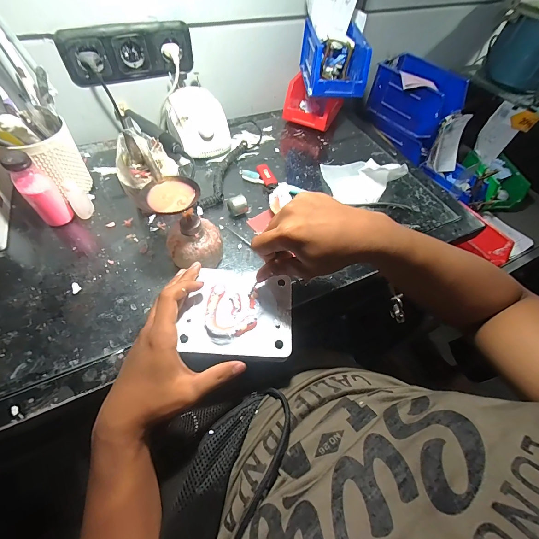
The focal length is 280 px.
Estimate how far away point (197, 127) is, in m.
0.515
